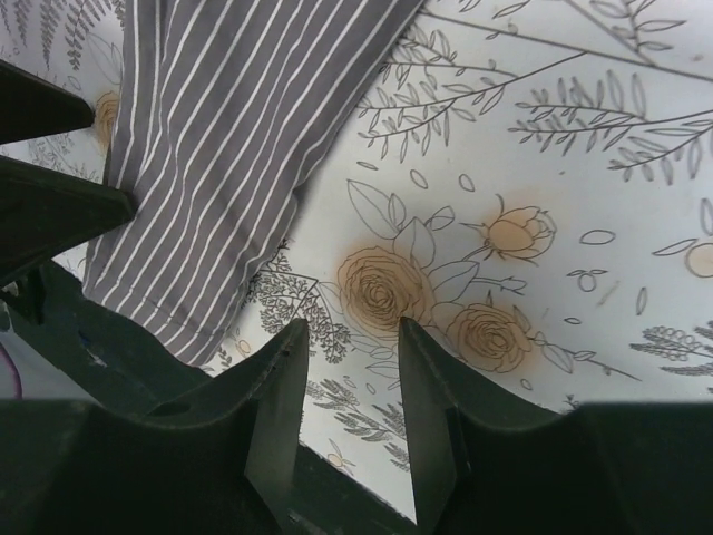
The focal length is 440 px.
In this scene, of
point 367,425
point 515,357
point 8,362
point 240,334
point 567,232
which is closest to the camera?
point 567,232

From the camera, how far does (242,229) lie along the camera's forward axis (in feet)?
0.54

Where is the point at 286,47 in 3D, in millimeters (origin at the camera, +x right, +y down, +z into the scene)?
(-21, -69, 133)

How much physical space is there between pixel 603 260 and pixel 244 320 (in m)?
0.16

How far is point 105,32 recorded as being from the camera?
0.18 m

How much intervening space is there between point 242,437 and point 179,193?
120 millimetres

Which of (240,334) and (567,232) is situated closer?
(567,232)

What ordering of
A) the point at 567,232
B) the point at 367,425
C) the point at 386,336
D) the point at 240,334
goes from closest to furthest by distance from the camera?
the point at 567,232, the point at 386,336, the point at 367,425, the point at 240,334

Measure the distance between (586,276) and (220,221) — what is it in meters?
0.12

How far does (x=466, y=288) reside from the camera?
0.481 ft

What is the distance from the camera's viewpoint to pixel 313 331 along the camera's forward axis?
0.19 metres

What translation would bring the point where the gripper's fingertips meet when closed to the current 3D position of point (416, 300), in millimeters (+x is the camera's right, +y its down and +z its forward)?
(23, -9, 9)

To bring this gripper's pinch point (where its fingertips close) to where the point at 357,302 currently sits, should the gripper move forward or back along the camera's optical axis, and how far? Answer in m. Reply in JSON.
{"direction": "forward", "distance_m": 0.023}

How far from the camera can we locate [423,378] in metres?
0.09

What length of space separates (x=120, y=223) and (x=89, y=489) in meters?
0.15

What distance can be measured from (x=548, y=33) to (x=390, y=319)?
0.341 feet

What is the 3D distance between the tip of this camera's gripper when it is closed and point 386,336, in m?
0.03

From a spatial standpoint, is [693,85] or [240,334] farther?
[240,334]

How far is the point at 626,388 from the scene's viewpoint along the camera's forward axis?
132 mm

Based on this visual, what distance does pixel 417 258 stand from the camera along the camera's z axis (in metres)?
0.15

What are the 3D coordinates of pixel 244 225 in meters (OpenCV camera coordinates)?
(-0.042, -0.017, 0.162)

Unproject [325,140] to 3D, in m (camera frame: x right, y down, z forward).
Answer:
(-0.010, -0.043, 0.143)

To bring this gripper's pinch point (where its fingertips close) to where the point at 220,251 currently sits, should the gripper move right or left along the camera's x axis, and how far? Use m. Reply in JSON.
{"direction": "left", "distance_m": 0.051}

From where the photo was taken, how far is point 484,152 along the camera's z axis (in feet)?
0.42

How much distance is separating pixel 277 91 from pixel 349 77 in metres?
0.02

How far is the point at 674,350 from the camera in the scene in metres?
0.12

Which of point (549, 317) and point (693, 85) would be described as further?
point (549, 317)
